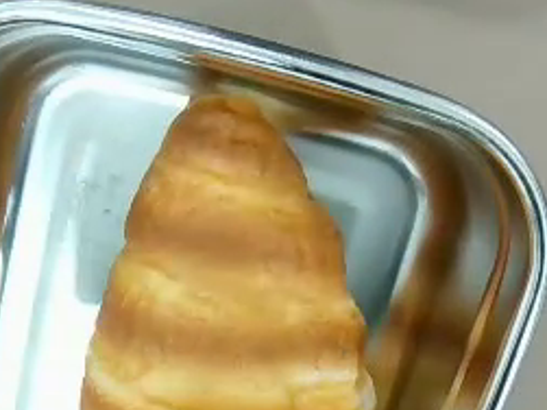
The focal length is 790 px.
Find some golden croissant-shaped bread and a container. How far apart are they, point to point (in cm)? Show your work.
Golden croissant-shaped bread: pixel (227, 387), depth ~ 16.1 cm
Container: pixel (33, 114), depth ~ 18.3 cm
Gap in the image plane ~ 7.7 cm
Depth gap = 18.3 - 16.1 = 2.2 cm
Straight-line distance = sqrt(gap in the image plane**2 + depth gap**2) = sqrt(7.7**2 + 2.2**2) = 8.0 cm
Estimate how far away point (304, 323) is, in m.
0.161
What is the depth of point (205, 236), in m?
0.160
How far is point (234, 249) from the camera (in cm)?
15.9
